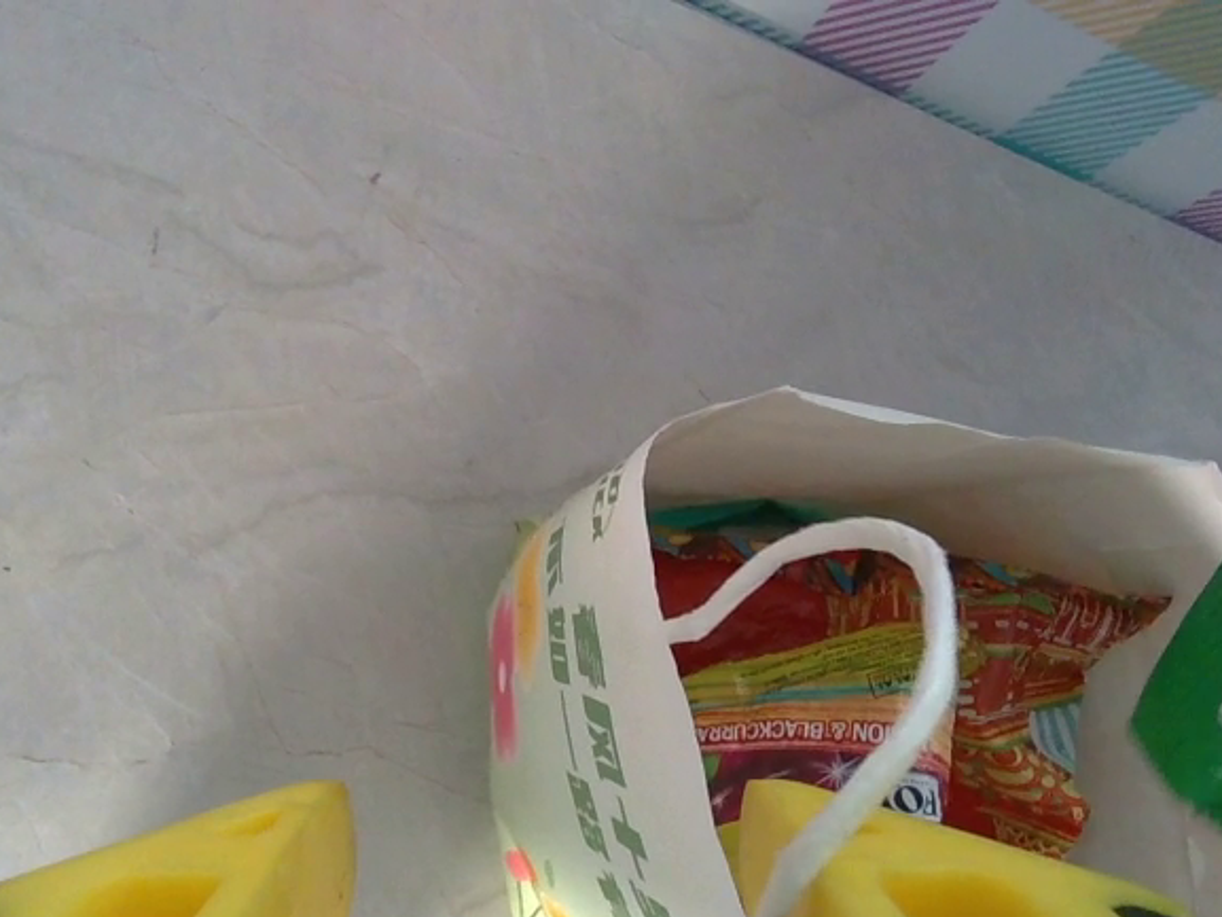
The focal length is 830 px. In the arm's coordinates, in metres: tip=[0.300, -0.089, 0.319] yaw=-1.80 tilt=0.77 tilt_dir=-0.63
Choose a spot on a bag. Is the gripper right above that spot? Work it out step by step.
Bag: pixel (579, 708)
Going straight down, the gripper lands at: (303, 748)
Gap right in the image: about 0.040 m
Gap up in the image: about 0.014 m
Image right, in the arm's axes = (cos(yaw), sin(yaw)) = (cos(-1.80), sin(-1.80)) = (-0.227, -0.974)
Image up, in the arm's axes = (-sin(yaw), cos(yaw)) = (0.974, -0.227)
Move = gap right * image right + gap up * image up = 0.040 * (-0.227, -0.974) + 0.014 * (0.974, -0.227) = (0.005, -0.042) m
Goal = tip + move = (0.300, -0.089) + (0.005, -0.042) = (0.305, -0.131) m
Length of the move = sqrt(0.005^2 + (-0.042)^2) = 0.042 m
Lined up (within 0.02 m)? 0.042 >= 0.02, so no
